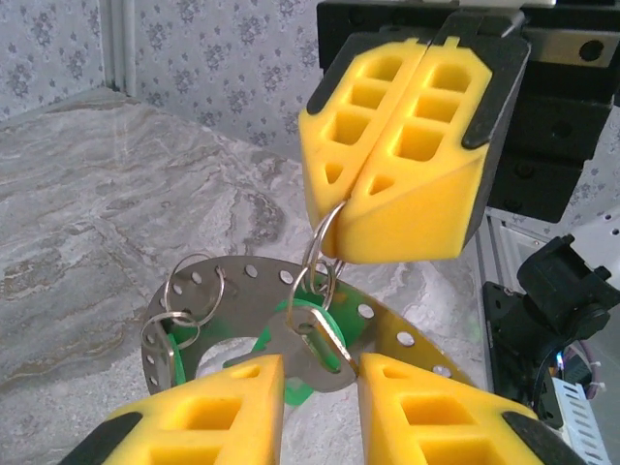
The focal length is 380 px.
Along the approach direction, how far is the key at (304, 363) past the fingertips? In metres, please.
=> About 0.013 metres.
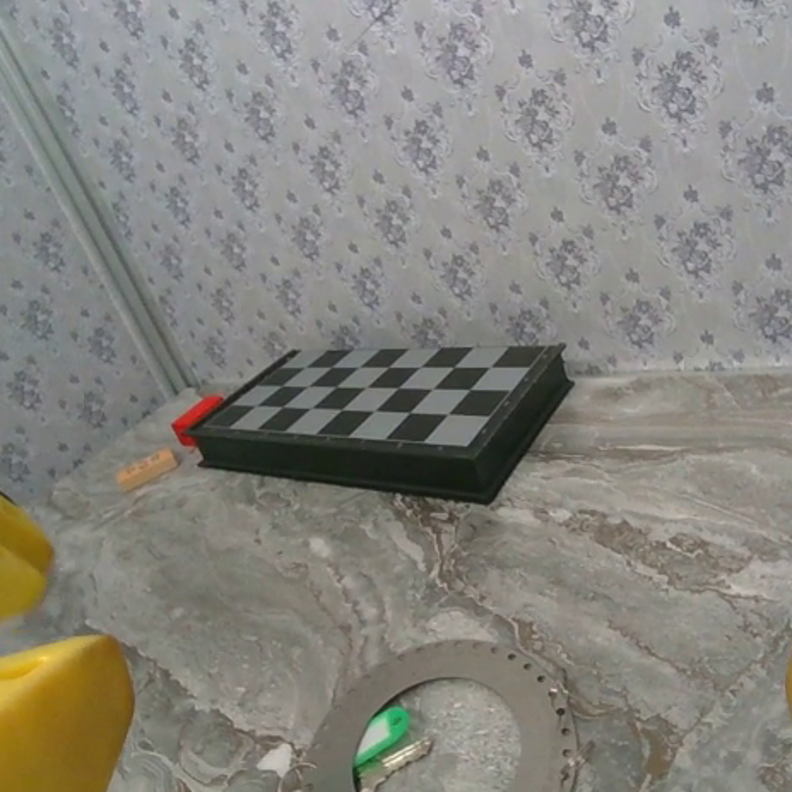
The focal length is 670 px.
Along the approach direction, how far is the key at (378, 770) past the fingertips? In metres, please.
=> About 0.159 metres.
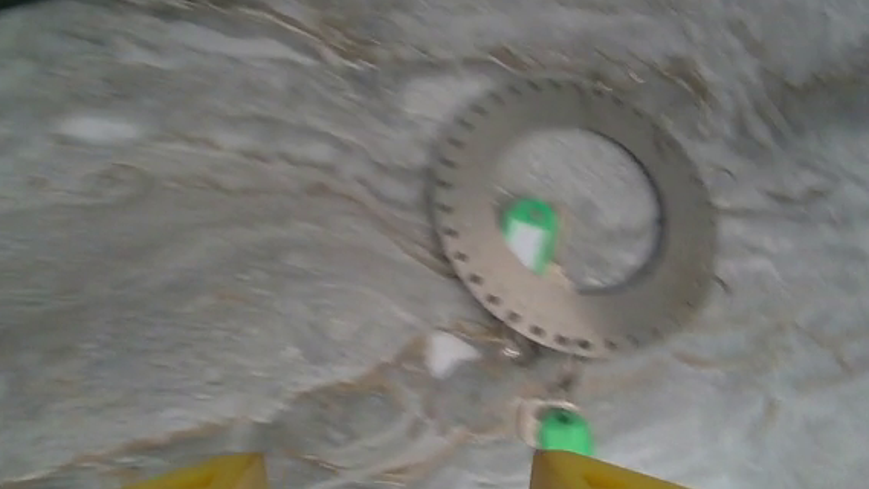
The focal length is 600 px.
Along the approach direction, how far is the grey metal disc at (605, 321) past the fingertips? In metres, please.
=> About 0.163 metres.
